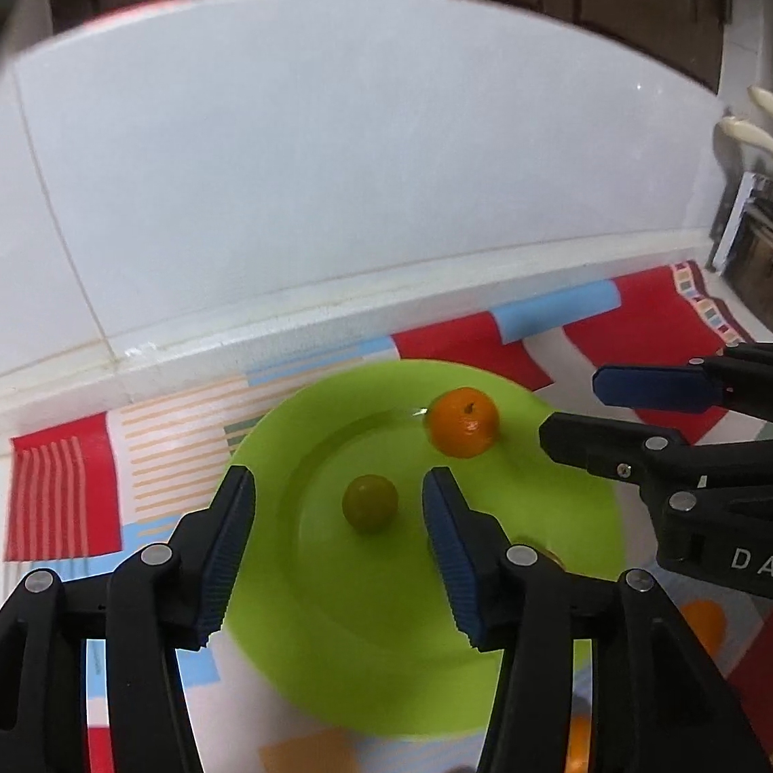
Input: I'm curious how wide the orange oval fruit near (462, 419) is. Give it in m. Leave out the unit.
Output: 0.041
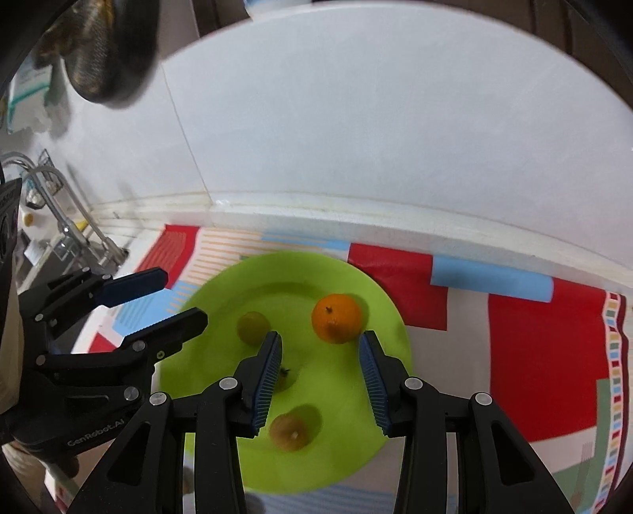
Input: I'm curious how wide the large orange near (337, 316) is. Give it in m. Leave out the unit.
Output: 0.039
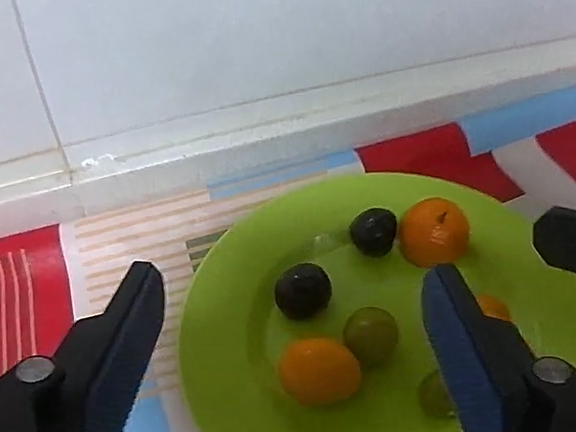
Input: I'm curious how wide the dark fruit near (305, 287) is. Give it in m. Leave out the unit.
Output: 0.030
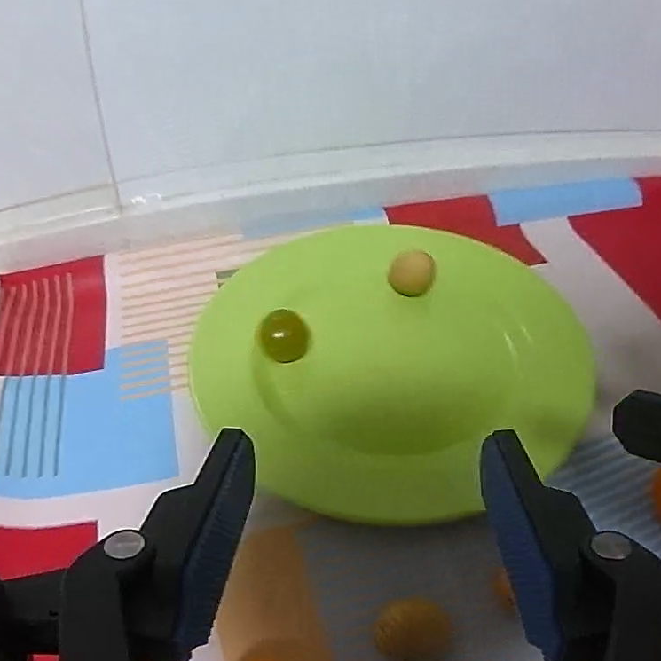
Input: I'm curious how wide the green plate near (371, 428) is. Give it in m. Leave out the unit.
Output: 0.213
